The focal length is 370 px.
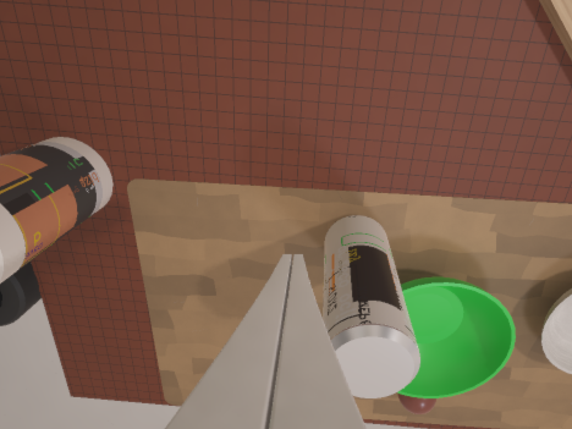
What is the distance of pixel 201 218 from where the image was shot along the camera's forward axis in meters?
0.320

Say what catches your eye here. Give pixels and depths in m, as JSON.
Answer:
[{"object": "bowl", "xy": [456, 336], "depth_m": 0.338}, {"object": "can", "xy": [367, 309], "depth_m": 0.196}, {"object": "bottle", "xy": [6, 214], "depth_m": 0.220}]

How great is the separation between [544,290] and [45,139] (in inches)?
17.35

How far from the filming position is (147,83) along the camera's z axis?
0.902 ft

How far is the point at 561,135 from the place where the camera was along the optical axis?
0.836 feet

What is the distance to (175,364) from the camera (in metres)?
0.403

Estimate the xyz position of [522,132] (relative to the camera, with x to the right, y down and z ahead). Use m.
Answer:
(0.176, -0.061, 0.257)

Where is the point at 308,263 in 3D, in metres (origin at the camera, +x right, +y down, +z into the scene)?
(0.021, 0.043, 0.328)

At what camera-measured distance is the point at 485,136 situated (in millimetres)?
262

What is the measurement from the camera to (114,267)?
0.354m

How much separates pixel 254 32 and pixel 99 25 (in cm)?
10.9

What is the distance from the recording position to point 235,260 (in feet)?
1.102

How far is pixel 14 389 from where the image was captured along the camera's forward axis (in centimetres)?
148.0
